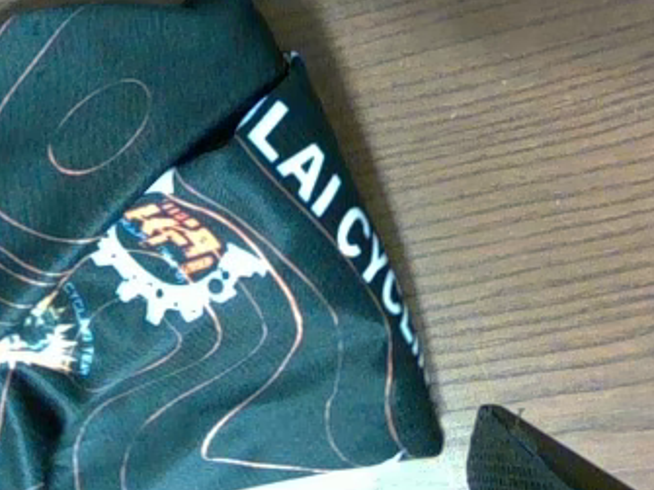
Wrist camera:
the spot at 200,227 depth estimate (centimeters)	18.0
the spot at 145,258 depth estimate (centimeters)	18.6
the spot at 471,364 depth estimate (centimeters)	21.0
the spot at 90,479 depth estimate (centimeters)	21.5
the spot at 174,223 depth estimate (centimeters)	18.0
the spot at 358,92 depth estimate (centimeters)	18.4
